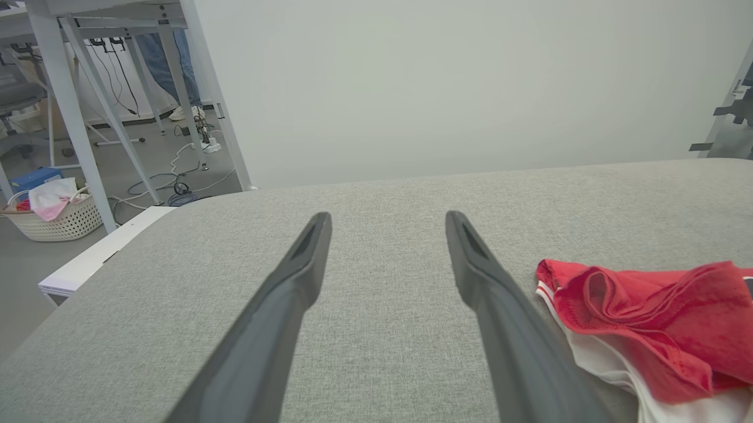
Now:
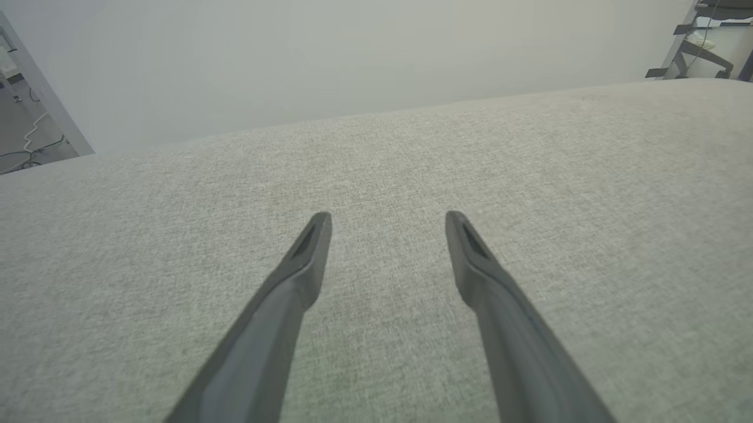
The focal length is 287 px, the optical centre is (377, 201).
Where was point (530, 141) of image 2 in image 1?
[539, 203]
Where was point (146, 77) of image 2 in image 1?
[294, 139]
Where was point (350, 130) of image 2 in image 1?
[431, 187]
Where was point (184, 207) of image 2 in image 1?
[352, 220]
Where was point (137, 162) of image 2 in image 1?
[315, 196]
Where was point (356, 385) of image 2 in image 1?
[437, 288]
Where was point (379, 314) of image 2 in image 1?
[447, 269]
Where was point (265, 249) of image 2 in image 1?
[395, 241]
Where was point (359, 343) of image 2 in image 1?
[438, 277]
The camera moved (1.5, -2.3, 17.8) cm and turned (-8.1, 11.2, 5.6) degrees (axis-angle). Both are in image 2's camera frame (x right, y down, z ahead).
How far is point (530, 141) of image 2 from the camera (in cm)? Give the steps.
Same point in image 1: (539, 203)
Lens distortion: small
Corrected for the turn = (539, 203) rotated by (8.1, -11.2, -5.6) degrees = (471, 152)
Shift in x = 471 − 530 = -59 px
Pixels from centre = 471 − 377 = 94 px
Depth = (focal length × move right − pixels from centre × move ahead) / shift = (287 × 1.5 − 94 × 17.8) / (-59) = (430.5 − 1673.2) / (-59) = -1242.7 / (-59) = 21.1 cm
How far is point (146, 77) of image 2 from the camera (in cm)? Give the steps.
Same point in image 1: (294, 139)
Lens distortion: too large to triangulate
Depth by eye ≈ 42.9 cm
